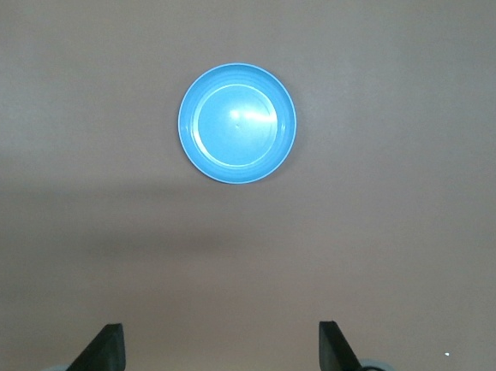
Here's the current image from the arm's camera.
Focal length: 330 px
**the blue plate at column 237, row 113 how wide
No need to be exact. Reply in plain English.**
The blue plate at column 237, row 113 is roughly 20 cm across.

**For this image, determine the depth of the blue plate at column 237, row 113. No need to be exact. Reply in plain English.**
Along the camera's viewing axis, the blue plate at column 237, row 113 is 57 cm out.

